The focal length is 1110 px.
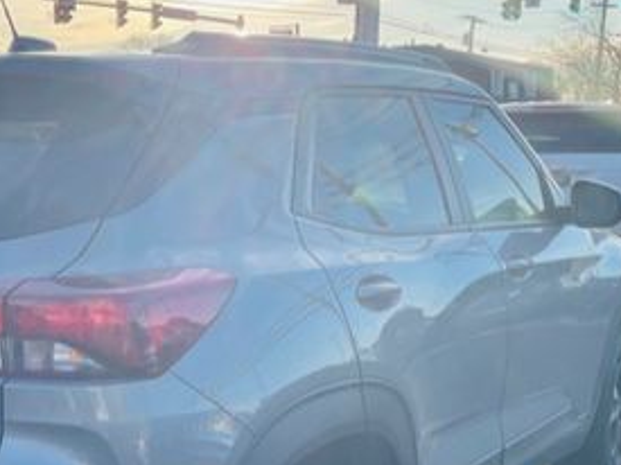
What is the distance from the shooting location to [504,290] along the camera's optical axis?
12.0 feet

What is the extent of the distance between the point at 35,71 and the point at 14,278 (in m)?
0.58

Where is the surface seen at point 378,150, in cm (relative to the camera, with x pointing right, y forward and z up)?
(19, 322, 23)

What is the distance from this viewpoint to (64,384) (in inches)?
80.9

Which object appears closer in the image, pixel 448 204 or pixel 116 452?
pixel 116 452

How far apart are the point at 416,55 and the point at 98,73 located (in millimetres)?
1689

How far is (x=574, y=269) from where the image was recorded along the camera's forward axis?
4.34m

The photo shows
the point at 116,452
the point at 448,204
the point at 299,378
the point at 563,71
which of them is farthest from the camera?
the point at 563,71

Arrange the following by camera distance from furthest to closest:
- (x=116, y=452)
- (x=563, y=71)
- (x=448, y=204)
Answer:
1. (x=563, y=71)
2. (x=448, y=204)
3. (x=116, y=452)

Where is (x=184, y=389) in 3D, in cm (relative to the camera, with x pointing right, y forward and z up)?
(-25, 217, -31)

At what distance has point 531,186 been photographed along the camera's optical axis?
4.34 meters

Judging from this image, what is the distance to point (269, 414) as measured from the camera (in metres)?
2.35

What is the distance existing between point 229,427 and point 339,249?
2.22 feet

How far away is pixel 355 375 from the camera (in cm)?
267

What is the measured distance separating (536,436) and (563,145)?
9.60 meters

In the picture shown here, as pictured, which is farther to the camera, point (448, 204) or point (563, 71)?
point (563, 71)

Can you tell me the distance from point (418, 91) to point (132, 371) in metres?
1.76

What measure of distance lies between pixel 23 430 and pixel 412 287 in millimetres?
1296

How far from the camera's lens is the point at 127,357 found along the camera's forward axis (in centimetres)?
211

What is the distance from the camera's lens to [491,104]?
165 inches

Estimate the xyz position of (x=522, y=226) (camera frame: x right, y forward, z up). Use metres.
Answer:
(0.74, 4.01, 0.01)

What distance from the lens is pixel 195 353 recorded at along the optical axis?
87.1 inches
